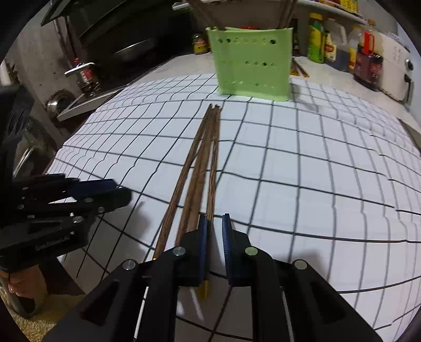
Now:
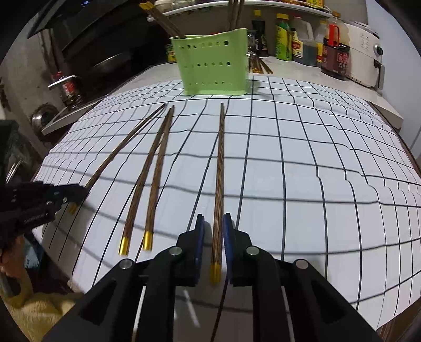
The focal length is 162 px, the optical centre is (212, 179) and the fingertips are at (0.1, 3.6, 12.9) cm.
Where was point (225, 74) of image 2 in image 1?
[268, 76]
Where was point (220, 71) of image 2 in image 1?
[262, 72]
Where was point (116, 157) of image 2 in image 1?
[142, 164]
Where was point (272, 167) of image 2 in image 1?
[322, 198]
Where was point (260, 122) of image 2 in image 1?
[308, 140]
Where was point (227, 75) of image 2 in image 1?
[270, 77]
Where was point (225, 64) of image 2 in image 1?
[269, 65]
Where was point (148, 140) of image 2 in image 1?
[182, 147]
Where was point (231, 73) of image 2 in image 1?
[275, 75]
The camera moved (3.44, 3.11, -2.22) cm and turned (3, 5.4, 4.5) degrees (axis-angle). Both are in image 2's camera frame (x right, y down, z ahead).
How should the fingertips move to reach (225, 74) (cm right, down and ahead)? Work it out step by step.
Match in image 1: (268, 76)
Lens distortion: too large to triangulate
Estimated depth ≈ 25.5 cm
Right of the camera ≈ 2.4 cm
Down from the camera ≈ -19.6 cm
From the fingertips = (right, down, depth) - fingertips = (2.4, -19.6, 25.5) - (0.1, 3.6, 12.9) = (2.3, -23.2, 12.6) cm
Between the fingers? no
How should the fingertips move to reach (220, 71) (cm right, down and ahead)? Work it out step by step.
Match in image 1: (262, 72)
Lens distortion: too large to triangulate
Estimated depth ≈ 25.2 cm
Right of the camera ≈ 1.4 cm
Down from the camera ≈ -20.1 cm
From the fingertips = (right, down, depth) - fingertips = (1.4, -20.1, 25.2) - (0.1, 3.6, 12.9) = (1.3, -23.7, 12.3) cm
Between the fingers? no
